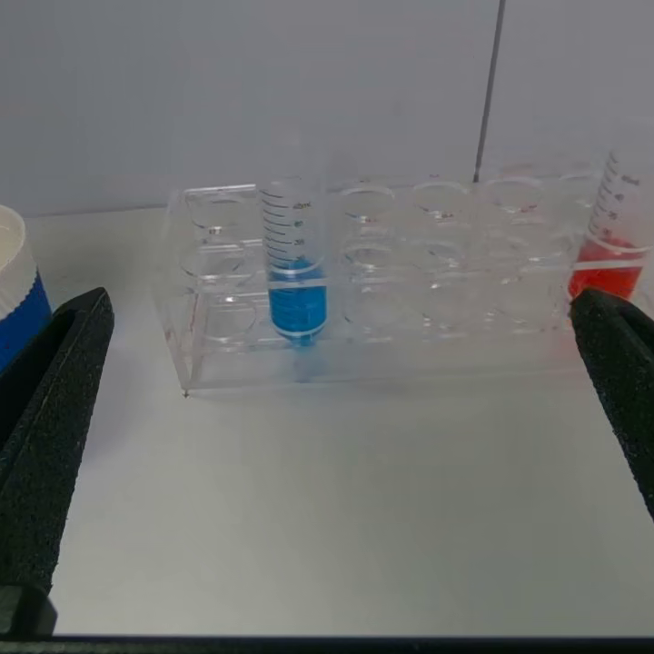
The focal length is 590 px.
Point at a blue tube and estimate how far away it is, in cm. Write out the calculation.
Pixel: (294, 272)
Endpoints: (267, 264), (320, 259)
Size in pixels = √((320 - 267)² + (264 - 259)²) = 53 px
Actual size ≈ 2.4 cm
Distance from the camera = focal length × actual size / size in pixels = 590 × 2.4 / 53 = 26.7 cm
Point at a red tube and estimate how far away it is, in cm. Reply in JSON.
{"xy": [613, 236], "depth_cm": 25.6}
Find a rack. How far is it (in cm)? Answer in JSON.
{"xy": [410, 301], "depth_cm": 32.5}
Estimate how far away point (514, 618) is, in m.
0.23
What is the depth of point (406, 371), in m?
0.33
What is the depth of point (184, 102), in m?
0.40
